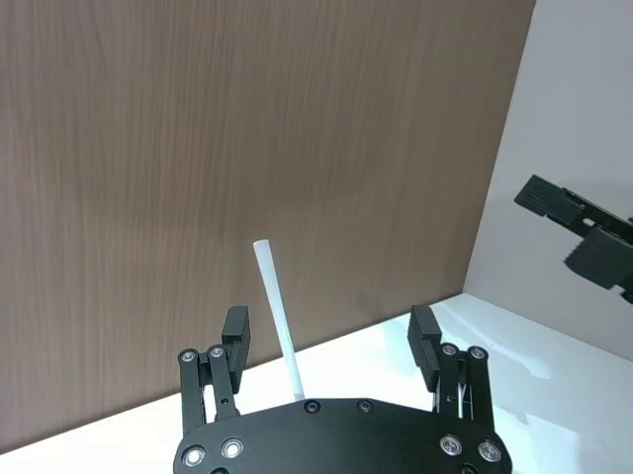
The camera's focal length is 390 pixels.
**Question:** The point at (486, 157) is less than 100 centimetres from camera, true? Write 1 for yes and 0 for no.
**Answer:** 1

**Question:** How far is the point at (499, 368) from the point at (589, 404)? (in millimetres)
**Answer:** 110 millimetres.

